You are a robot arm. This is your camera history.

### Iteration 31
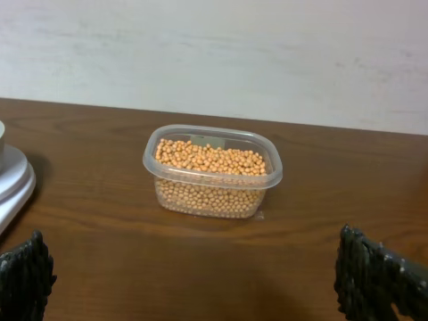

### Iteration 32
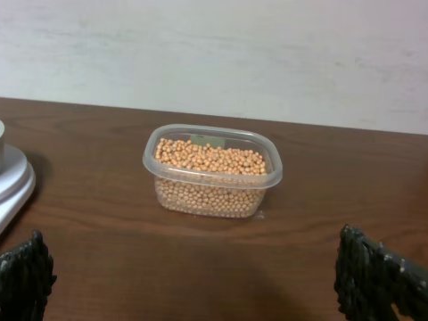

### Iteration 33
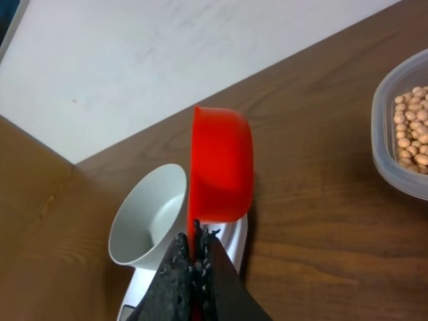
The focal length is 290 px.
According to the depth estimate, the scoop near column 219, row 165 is 3.8 inches from the camera.
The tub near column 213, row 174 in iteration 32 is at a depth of 12.1 inches.
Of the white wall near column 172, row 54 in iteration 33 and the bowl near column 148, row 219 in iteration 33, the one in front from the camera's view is the bowl.
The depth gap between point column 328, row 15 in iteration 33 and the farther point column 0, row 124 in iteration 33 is 17.7 inches.
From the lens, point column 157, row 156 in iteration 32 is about 13.3 inches away.
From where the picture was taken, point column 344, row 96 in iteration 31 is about 24.4 inches away.
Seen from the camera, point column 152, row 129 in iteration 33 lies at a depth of 26.9 inches.
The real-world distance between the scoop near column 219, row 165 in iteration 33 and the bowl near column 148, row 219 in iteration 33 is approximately 11.0 inches.
